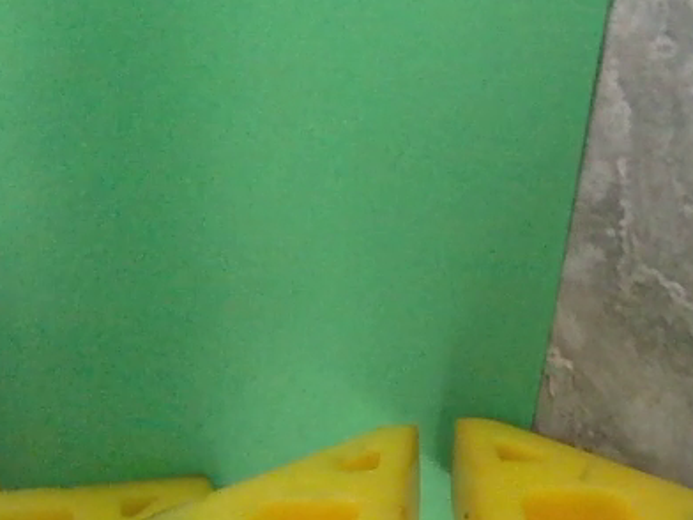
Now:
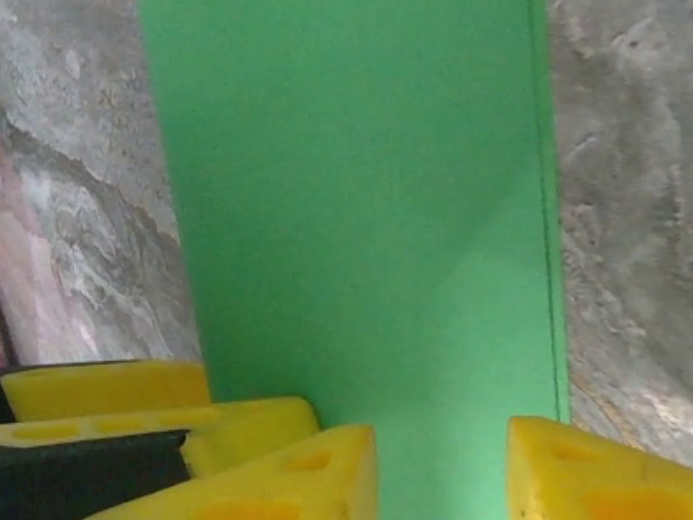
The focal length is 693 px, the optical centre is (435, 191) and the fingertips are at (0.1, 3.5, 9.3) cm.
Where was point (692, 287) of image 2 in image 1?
[633, 313]
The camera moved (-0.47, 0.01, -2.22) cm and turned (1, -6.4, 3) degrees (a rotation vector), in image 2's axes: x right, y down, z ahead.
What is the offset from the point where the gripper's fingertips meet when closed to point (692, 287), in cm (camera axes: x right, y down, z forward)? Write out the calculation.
In image 1: (633, 313)
Lens distortion: small
Without the rotation = (633, 313) rotated by (-1, 6.4, -3) degrees = (727, 318)
Disparity in x = 727 - 692 = 35 px
Pixels from centre = 727 - 435 = 292 px
Depth = (focal length × move right - pixels from centre × move ahead) / disparity = (693 × (-0.47) - 292 × (-2.22)) / 35 = (-325.71 - (-648.24)) / 35 = 322.53 / 35 = 9.2 cm
Right of the camera = (x - centre x) × depth / focal length = (692 - 435) × 9.2 / 693 = 3.4 cm
Down from the camera = (y - centre y) × depth / focal length = (287 - 191) × 9.2 / 693 = 1.3 cm
From the fingertips = (right, down, depth) - fingertips = (3.4, 1.3, 9.2) - (0.1, 3.5, 9.3) = (3.3, -2.2, -0.1) cm
Would closing now pinch that exact spot? no
